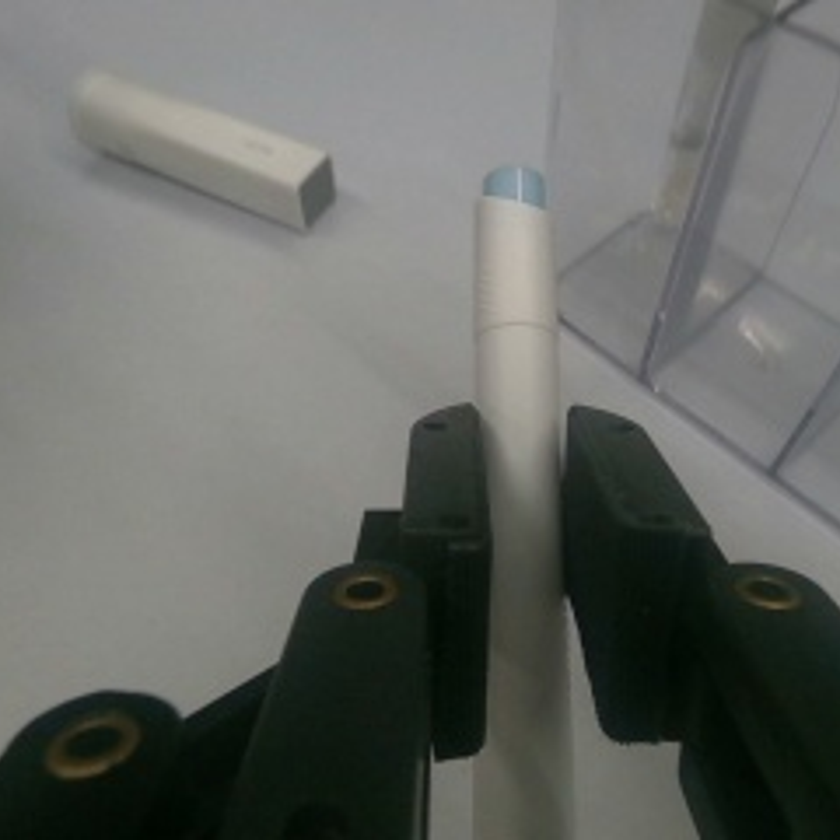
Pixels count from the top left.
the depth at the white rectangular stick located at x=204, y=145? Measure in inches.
9.1 in
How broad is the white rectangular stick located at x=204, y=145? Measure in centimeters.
2.5 cm
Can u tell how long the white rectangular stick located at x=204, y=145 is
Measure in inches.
3.6 in
